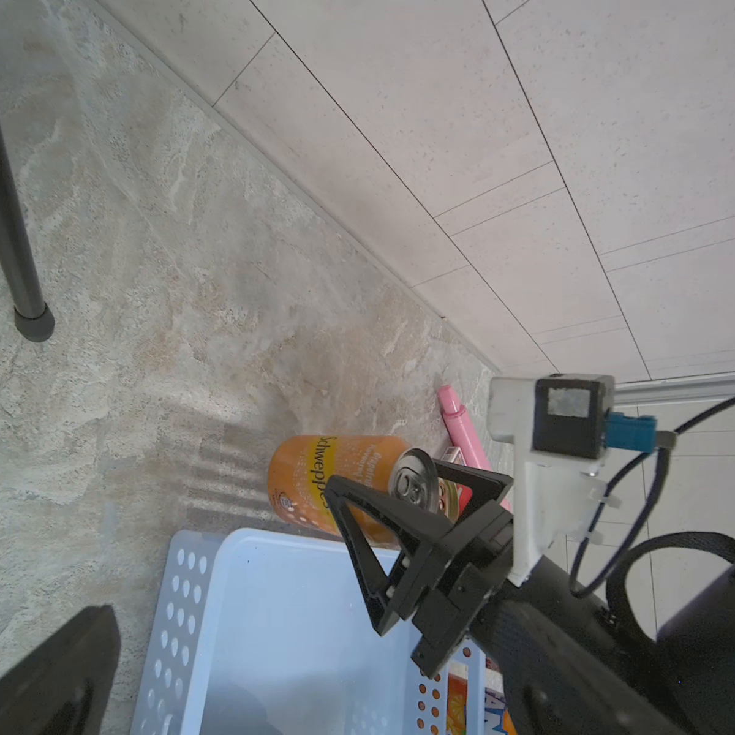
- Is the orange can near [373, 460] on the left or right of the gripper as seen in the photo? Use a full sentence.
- To line up with the orange can near [373, 460], the gripper must shift right.
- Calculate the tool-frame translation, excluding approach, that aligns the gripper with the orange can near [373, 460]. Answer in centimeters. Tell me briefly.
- Shift 3.9 cm to the right and 6.3 cm down.
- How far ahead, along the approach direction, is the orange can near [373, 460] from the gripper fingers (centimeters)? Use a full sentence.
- The fingertips would draw even with the orange can near [373, 460] after a forward move of 14.1 cm.
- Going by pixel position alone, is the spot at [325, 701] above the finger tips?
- No.
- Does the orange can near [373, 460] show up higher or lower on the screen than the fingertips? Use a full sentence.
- The orange can near [373, 460] is higher in the frame.
